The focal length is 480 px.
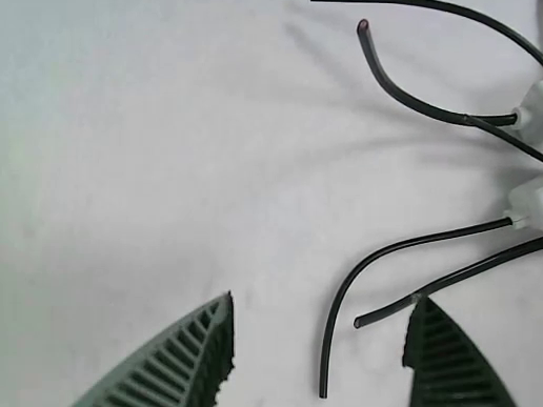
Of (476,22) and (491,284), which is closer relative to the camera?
(491,284)

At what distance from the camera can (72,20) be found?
0.220 metres

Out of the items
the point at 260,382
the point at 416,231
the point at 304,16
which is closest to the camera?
the point at 260,382

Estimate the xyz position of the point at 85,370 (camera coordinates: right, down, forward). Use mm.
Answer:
(-71, 64, 178)

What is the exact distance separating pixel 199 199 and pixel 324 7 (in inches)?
4.50

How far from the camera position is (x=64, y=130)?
0.205 metres

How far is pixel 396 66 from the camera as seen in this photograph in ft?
0.761

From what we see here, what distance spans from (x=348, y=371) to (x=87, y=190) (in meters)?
0.129

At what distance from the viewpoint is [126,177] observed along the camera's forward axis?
0.662 ft

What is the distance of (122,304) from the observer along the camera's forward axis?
0.186 m

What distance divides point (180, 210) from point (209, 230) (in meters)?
0.015

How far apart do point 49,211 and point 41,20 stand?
0.301 ft

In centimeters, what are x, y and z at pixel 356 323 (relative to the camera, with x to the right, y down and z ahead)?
(3.3, 4.7, 19.0)

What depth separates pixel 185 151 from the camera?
0.207 m

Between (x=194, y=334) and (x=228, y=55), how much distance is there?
0.494ft

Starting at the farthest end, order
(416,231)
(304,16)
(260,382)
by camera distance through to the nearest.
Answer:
(304,16) → (416,231) → (260,382)

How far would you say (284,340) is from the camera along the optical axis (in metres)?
0.188

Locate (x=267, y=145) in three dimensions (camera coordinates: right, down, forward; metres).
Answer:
(-0.002, -0.026, 0.212)

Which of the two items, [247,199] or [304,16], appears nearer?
[247,199]

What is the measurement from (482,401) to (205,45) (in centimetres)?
18.6

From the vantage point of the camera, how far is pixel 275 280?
0.194m

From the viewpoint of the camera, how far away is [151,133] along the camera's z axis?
0.684 ft
